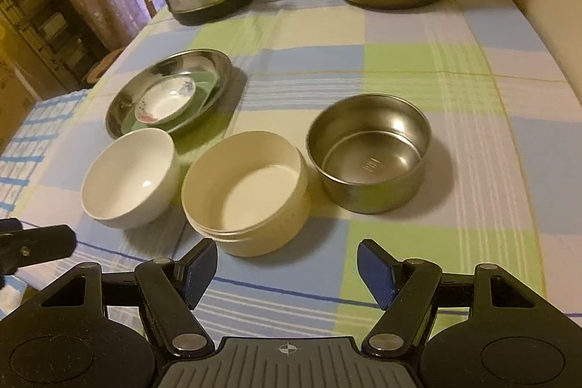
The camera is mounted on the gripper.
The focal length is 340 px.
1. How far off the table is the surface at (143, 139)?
about 5.0cm
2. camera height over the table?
about 26.5cm
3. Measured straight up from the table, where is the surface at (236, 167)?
about 1.6cm
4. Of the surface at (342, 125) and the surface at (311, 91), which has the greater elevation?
the surface at (342, 125)
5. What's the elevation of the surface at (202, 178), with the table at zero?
about 3.4cm
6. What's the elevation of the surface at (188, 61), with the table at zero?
about 2.5cm
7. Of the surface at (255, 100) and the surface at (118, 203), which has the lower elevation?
the surface at (255, 100)
